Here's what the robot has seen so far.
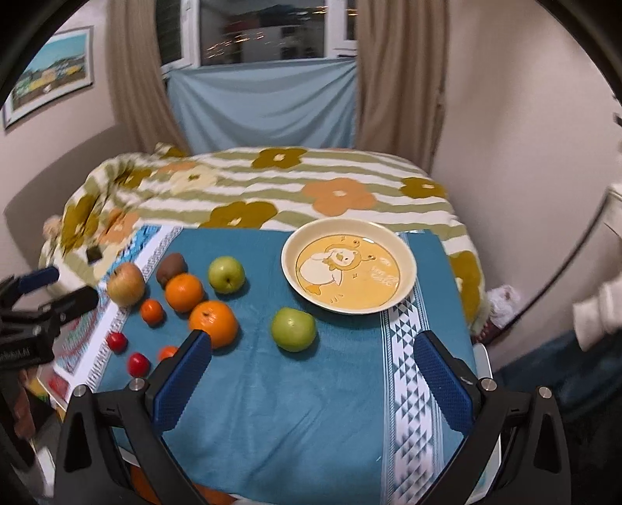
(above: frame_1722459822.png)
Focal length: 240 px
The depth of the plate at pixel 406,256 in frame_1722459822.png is 35.5cm.
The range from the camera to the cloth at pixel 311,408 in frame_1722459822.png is 23.0cm.
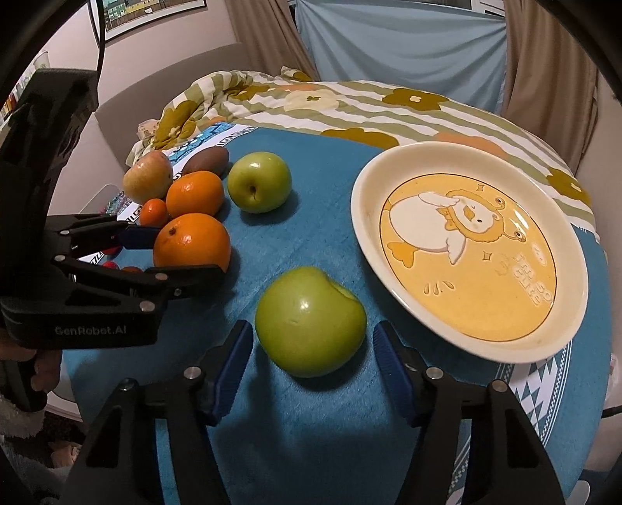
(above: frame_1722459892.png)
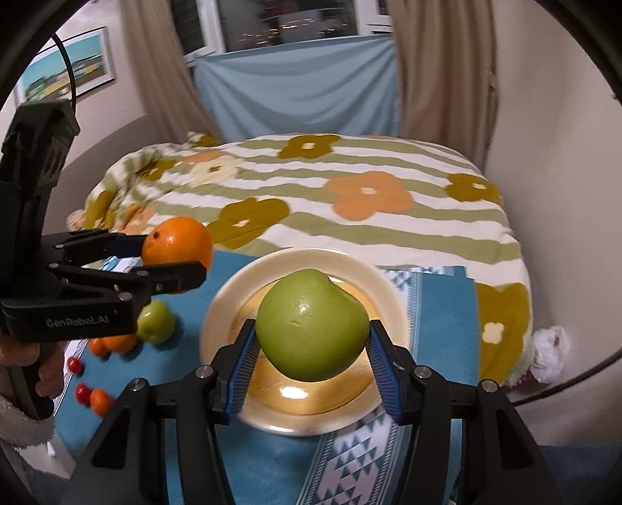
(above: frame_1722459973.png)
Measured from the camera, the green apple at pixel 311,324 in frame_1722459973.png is 9.5cm away.
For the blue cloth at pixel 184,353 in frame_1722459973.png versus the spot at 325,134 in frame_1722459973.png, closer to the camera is the blue cloth at pixel 184,353 in frame_1722459973.png.
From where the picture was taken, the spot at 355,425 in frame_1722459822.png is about 21.4cm away.
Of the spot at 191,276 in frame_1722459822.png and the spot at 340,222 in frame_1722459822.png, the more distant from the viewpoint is the spot at 340,222 in frame_1722459822.png.
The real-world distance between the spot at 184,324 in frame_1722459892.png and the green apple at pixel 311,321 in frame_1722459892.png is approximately 11.1cm.
